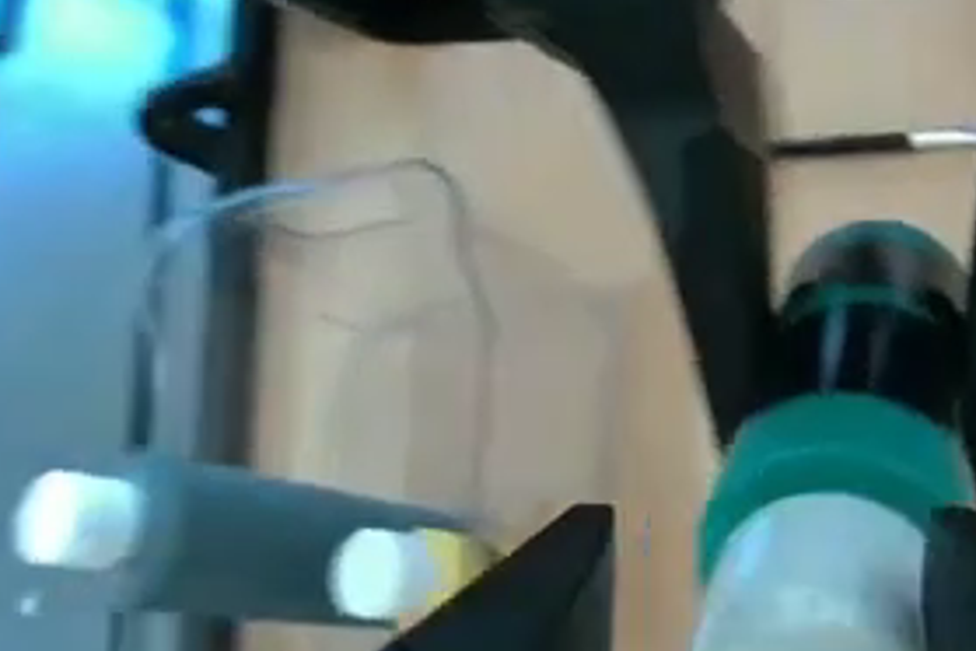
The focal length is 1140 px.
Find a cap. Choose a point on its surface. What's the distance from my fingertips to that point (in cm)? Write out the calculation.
Where the fingertips would meet: at (766, 556), depth ~ 11.0 cm
Cap: at (78, 519), depth ~ 32.8 cm
Ahead = object depth - fingertip depth = 32.8 - 11.0 = 21.8 cm
Right of the fingertips ~ -18.0 cm
Down from the fingertips ~ 2.8 cm
Straight-line distance = sqrt(ahead**2 + right**2 + down**2) = sqrt(21.8**2 + (-18.0)**2 + 2.8**2) = 28.4 cm
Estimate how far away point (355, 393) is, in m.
0.515
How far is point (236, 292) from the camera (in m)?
0.564
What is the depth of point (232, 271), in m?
0.567
